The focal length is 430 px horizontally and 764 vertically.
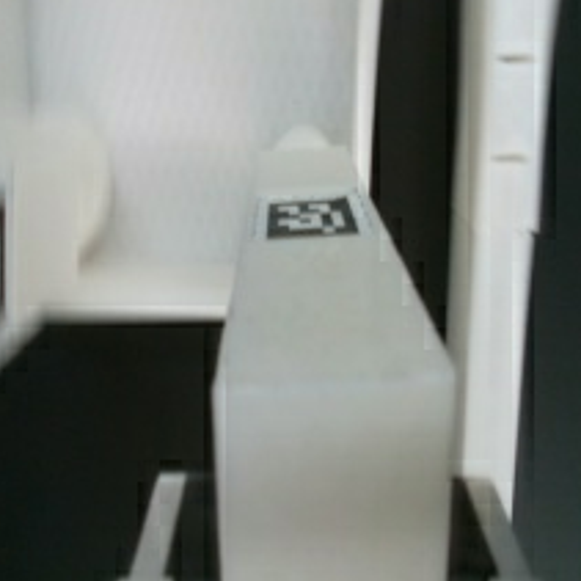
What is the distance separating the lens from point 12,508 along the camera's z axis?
0.748 feet

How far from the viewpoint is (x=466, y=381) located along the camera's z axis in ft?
0.560

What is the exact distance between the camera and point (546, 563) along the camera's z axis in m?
0.209

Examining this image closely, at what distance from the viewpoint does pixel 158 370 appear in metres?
0.208

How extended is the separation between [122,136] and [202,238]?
0.042 meters

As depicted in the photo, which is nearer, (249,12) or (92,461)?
(249,12)

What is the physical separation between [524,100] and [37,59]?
0.633 ft

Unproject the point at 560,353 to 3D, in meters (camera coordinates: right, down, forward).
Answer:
(0.120, 0.016, 0.192)

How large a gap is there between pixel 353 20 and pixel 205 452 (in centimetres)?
13.2

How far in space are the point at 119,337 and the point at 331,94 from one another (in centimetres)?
11.7

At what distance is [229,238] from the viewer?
193mm

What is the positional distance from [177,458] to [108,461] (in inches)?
1.37

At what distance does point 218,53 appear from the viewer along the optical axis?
0.180 m

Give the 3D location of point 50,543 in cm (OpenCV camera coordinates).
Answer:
(-12.4, 7.4, 22.9)

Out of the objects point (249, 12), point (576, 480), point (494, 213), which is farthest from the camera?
point (576, 480)

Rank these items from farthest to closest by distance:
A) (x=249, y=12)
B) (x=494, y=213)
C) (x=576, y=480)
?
1. (x=576, y=480)
2. (x=249, y=12)
3. (x=494, y=213)

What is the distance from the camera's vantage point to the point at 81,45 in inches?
7.24

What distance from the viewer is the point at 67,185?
0.588 ft

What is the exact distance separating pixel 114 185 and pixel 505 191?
159 millimetres

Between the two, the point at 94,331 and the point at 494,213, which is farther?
the point at 94,331

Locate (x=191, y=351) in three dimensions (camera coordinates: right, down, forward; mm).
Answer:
(-47, 16, 205)

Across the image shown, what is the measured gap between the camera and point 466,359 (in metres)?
0.170

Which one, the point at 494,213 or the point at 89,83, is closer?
the point at 494,213
